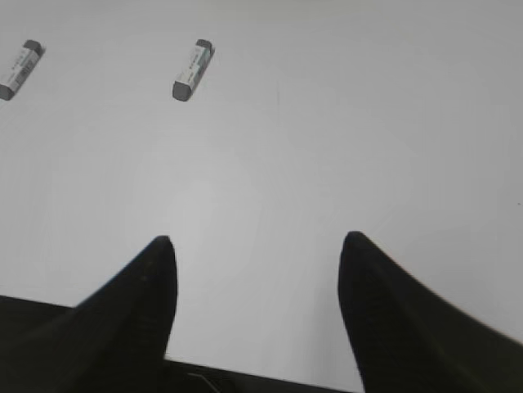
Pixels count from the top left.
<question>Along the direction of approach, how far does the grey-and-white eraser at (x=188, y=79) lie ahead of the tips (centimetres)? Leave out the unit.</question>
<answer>28.0</answer>
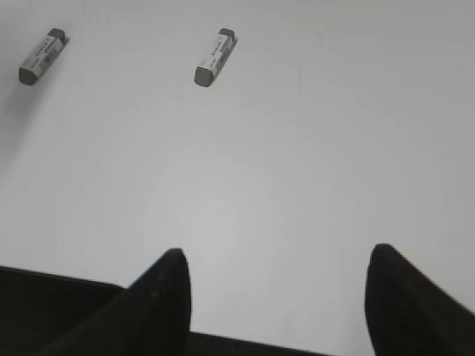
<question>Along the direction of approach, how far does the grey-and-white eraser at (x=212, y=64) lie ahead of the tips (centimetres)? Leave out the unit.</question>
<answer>31.9</answer>
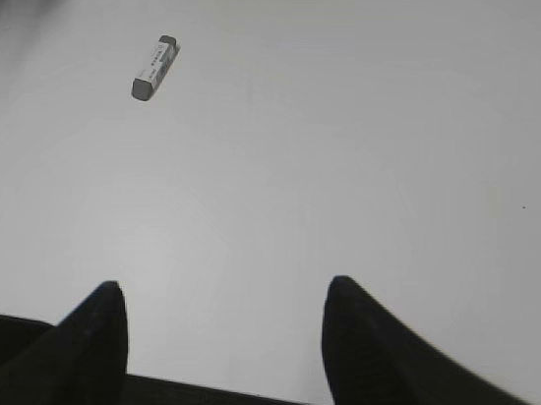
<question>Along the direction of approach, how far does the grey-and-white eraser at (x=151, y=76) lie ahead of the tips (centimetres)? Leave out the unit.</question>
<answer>31.9</answer>
